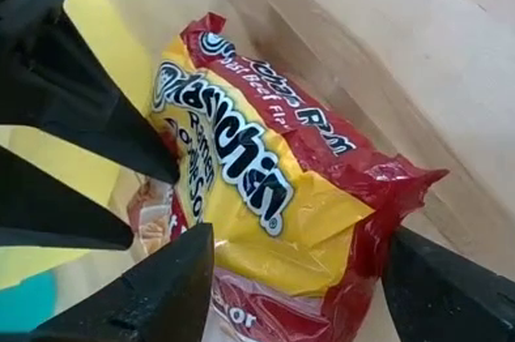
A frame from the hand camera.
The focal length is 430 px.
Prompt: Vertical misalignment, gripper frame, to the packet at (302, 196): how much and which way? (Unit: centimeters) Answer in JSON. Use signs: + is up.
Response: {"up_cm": 1.4}

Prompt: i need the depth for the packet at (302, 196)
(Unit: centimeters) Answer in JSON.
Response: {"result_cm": 10.5}

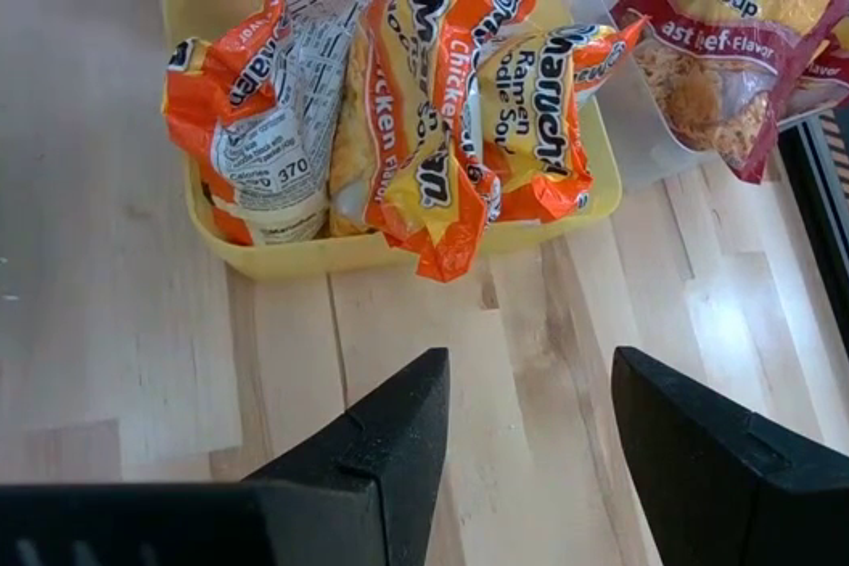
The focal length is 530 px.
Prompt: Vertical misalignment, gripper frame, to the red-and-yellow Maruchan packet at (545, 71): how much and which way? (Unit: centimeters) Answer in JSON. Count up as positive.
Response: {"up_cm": 6.4}

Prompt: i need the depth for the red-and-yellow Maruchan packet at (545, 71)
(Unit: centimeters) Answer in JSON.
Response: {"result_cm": 21.9}

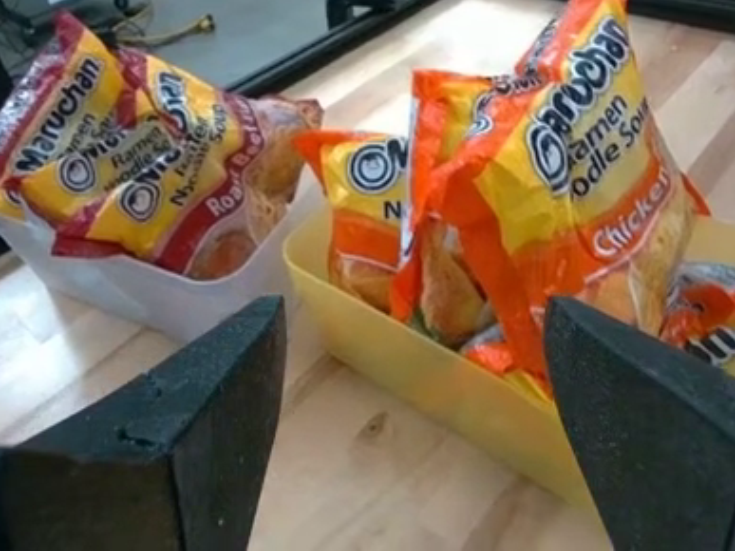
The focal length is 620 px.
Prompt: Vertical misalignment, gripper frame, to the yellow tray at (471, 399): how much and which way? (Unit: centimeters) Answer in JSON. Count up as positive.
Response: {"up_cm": -9.4}

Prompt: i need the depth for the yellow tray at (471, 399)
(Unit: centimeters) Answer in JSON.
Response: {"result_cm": 23.9}

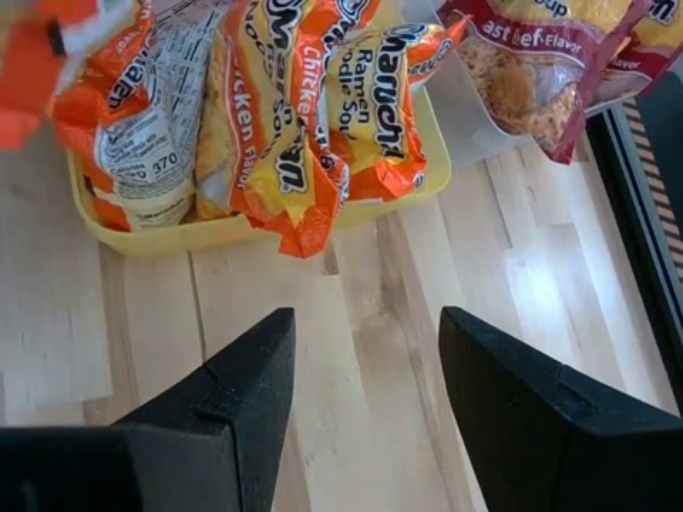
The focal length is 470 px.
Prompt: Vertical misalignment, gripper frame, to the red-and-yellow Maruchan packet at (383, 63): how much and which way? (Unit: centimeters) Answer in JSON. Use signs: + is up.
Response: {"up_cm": 6.3}

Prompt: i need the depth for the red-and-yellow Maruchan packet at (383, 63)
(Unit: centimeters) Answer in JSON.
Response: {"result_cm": 19.1}

